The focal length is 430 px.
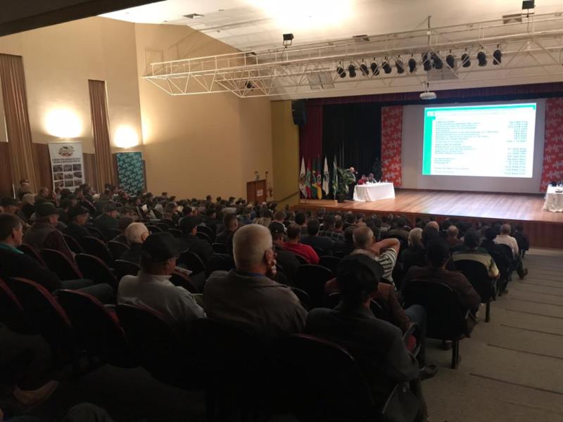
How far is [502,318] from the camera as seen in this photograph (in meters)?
4.45

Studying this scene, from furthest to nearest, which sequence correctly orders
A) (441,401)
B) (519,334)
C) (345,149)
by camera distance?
(345,149), (519,334), (441,401)

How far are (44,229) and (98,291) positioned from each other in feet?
4.30

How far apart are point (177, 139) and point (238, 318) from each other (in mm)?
12787

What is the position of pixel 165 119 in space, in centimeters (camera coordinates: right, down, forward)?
(-376, -298, 1402)

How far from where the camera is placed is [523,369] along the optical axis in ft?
10.4

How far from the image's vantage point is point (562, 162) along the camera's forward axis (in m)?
14.0

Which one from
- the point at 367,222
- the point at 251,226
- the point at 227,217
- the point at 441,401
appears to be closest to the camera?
the point at 251,226

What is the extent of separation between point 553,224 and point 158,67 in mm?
11780

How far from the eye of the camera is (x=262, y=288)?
2125 millimetres

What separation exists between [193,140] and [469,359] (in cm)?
1218

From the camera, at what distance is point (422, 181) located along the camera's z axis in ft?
54.4

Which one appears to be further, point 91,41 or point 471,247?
point 91,41

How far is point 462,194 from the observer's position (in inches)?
611

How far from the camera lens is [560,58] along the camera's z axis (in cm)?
1056

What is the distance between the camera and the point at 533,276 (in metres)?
6.84

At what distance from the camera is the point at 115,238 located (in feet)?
16.2

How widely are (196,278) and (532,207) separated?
11.6 m

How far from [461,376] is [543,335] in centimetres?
128

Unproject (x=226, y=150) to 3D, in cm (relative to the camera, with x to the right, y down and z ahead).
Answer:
(-178, -199, 1412)

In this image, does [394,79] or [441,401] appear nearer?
[441,401]

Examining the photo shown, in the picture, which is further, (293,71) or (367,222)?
(293,71)

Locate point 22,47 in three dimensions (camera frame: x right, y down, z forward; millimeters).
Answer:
(-6344, -4013, 10586)
